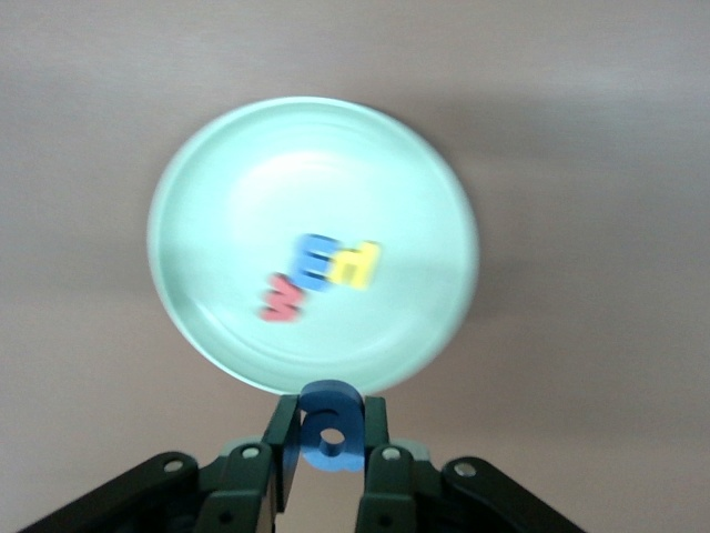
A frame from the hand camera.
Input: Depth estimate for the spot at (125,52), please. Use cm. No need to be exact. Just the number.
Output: 25
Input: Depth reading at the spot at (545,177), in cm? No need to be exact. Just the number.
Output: 27
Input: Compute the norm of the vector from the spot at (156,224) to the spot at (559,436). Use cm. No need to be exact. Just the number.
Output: 34
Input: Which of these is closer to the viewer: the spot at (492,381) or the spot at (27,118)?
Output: spot at (27,118)
